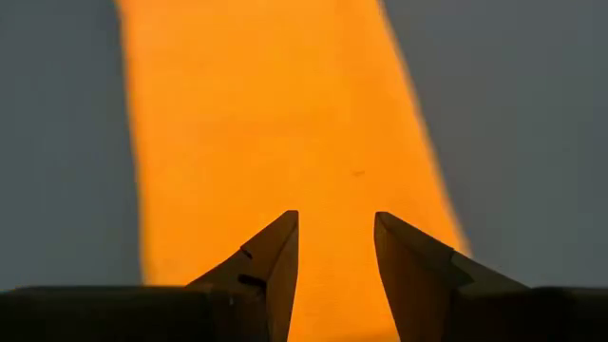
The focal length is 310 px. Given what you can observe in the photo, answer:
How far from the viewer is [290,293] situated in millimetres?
86

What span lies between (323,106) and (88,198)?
0.14 meters

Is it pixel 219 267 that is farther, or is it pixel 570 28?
pixel 570 28

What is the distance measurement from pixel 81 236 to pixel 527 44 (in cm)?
29.0

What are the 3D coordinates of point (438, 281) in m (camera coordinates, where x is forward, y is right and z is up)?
(0.063, 0.028, -0.022)

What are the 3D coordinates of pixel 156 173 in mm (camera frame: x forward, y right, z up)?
(164, -80, 0)

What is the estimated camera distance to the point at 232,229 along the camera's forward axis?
0.521 ft

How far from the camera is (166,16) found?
191mm

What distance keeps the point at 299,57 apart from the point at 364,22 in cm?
5.1

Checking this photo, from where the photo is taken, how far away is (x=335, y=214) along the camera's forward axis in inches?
6.45

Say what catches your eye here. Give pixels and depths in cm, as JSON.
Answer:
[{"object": "yellow cloth", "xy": [275, 133], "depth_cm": 17.4}]

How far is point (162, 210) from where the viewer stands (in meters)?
0.16

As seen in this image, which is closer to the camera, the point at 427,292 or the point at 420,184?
the point at 427,292

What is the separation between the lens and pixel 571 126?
0.611 ft

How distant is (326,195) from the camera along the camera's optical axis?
0.546ft

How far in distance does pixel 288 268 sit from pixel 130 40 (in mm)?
180

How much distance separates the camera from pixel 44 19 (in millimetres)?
183

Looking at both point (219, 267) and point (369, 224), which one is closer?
point (219, 267)
